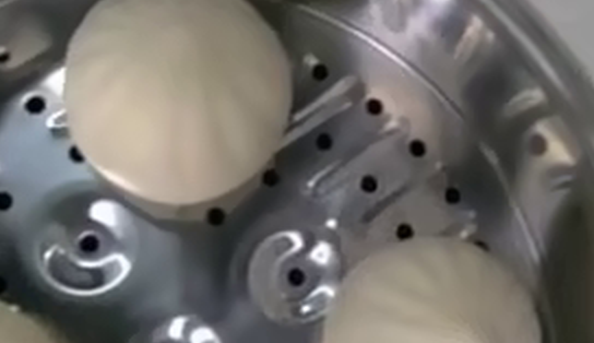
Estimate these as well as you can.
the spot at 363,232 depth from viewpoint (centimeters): 26.6
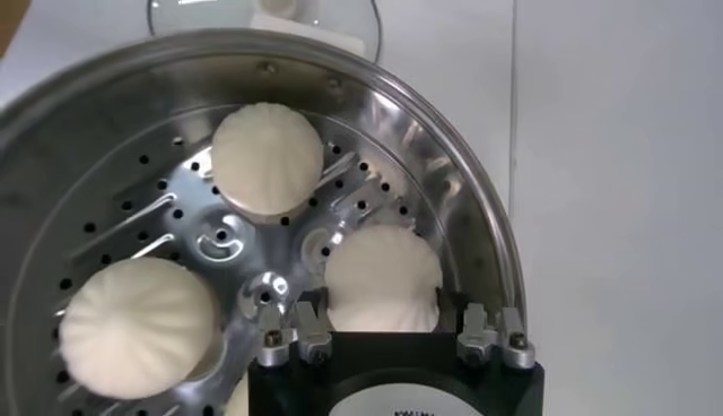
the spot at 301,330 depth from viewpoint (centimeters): 15.9
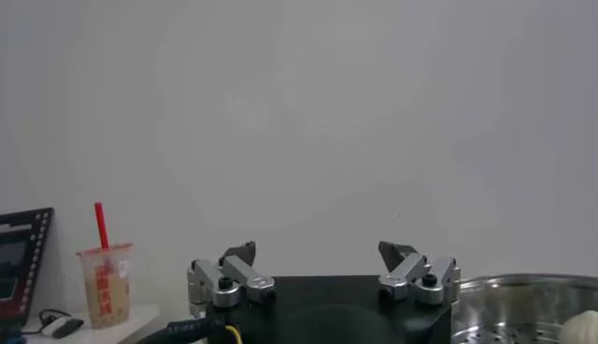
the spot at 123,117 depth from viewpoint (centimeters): 70.3
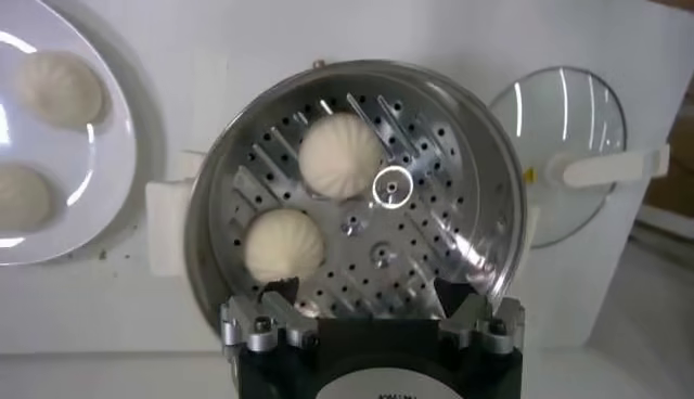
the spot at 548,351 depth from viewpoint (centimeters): 68.6
